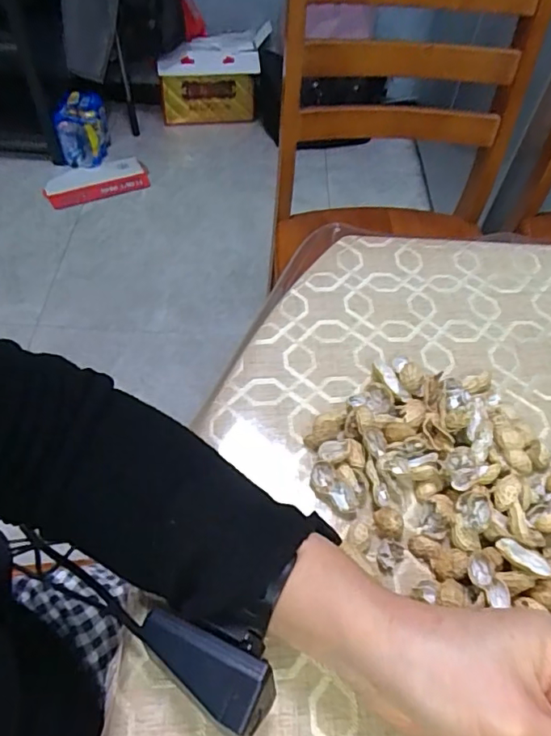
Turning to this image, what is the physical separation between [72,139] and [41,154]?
0.131 meters

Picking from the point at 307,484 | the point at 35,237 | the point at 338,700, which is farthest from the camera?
the point at 35,237

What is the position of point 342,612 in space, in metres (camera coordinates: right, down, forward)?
(0.031, 0.111, 0.238)

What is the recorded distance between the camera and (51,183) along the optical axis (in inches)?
66.02

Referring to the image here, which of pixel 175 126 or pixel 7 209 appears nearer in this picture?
pixel 7 209

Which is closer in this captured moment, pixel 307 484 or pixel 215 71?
pixel 307 484

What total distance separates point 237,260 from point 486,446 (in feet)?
4.246

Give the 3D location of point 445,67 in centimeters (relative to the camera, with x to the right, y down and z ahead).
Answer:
(28.4, -50.1, 87.4)

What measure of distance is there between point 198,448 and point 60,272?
4.179ft

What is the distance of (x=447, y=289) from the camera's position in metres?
0.476

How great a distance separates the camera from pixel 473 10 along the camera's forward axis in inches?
32.96

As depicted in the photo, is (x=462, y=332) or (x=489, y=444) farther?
(x=462, y=332)

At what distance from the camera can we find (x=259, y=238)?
1625 millimetres

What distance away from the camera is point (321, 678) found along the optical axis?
0.285 meters

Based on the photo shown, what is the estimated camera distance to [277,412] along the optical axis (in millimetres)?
386

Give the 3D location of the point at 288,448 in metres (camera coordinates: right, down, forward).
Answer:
(0.009, 0.057, 0.370)

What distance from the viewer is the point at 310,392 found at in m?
0.396

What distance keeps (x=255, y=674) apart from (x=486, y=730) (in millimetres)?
98

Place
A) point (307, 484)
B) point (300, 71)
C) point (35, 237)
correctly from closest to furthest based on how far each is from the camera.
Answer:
point (307, 484) < point (300, 71) < point (35, 237)

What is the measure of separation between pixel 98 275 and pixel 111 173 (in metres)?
0.491

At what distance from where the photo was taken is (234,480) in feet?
0.963

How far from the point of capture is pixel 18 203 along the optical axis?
5.555ft

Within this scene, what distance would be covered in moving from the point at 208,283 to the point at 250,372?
111.1cm
